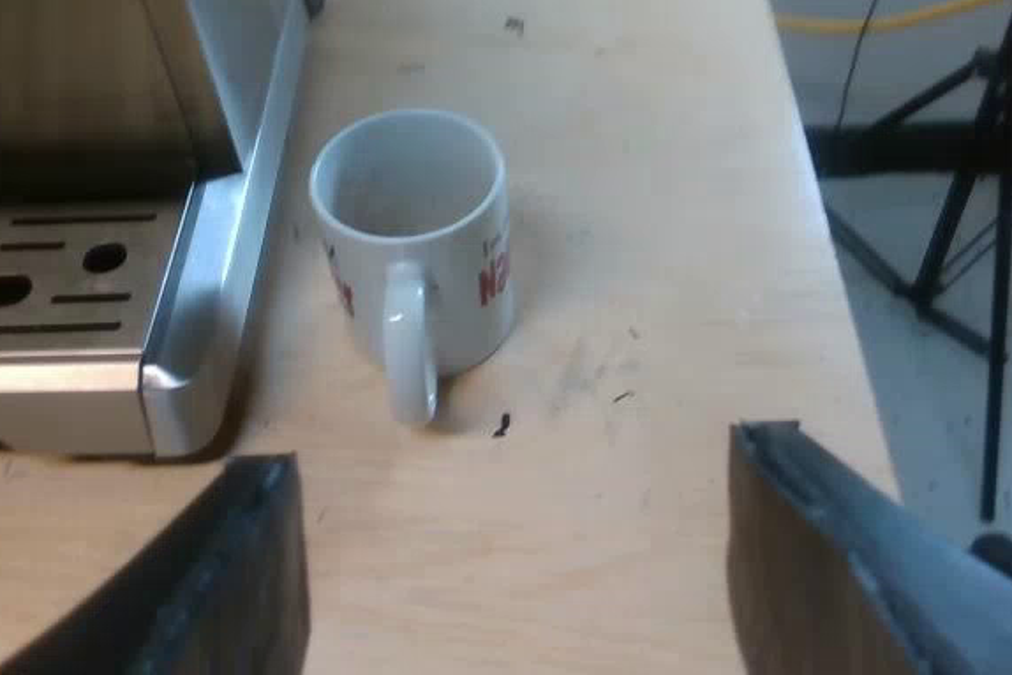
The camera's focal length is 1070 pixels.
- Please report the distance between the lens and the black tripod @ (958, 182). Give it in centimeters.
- 127.0 centimeters
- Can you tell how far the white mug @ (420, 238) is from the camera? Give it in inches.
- 16.7 inches
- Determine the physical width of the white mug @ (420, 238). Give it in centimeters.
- 7.6 centimeters
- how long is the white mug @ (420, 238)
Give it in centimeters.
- 12.1 centimeters
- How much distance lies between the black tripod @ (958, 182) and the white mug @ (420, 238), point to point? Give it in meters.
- 1.023 meters
